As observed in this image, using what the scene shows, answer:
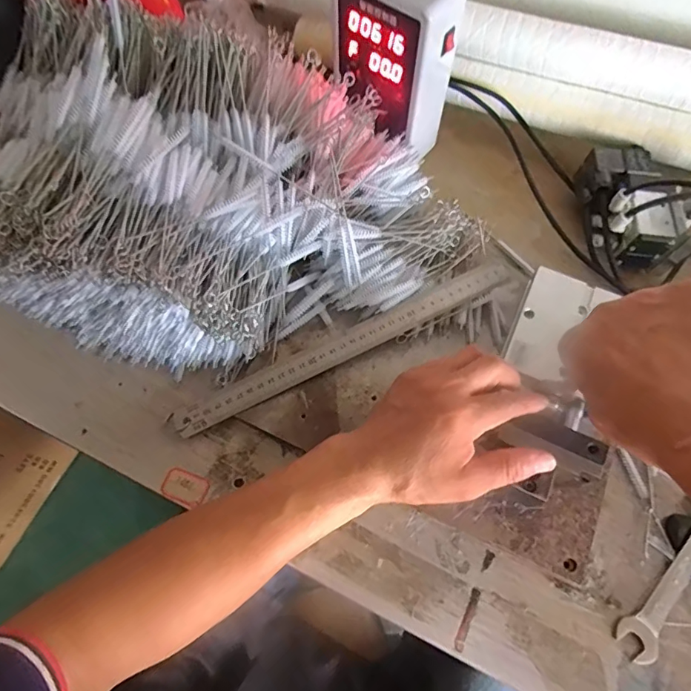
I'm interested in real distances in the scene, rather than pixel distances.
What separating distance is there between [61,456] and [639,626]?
1.09 meters

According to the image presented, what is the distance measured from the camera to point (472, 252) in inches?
18.59

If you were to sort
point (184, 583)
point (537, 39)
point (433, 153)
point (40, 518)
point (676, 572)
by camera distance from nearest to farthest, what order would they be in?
point (184, 583), point (676, 572), point (537, 39), point (433, 153), point (40, 518)

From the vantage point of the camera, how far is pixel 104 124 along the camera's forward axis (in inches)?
14.67

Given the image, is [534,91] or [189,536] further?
[534,91]

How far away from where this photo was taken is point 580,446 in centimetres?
36.9

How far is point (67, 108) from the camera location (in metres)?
0.37

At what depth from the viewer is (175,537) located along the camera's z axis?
345 millimetres

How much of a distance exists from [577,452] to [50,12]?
597 mm

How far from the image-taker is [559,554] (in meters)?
0.37

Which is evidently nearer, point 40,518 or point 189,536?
point 189,536

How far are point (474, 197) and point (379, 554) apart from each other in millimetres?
390

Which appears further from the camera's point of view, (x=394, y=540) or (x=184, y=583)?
(x=394, y=540)

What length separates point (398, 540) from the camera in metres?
0.39

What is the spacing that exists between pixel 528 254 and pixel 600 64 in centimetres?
19.3

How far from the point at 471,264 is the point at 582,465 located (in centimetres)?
21.0

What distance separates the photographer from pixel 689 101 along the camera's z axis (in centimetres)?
46.8

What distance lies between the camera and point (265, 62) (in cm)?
43.4

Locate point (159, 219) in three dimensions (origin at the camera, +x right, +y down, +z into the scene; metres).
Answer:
(-0.144, -0.097, 0.372)

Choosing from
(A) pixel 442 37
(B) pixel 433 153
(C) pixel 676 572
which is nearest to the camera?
(C) pixel 676 572

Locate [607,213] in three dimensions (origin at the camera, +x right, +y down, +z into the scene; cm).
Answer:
(26.5, -13.4, 48.6)

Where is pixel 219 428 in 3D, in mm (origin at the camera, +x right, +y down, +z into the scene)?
(-111, 73, 423)

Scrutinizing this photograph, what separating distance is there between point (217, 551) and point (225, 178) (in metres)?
0.30
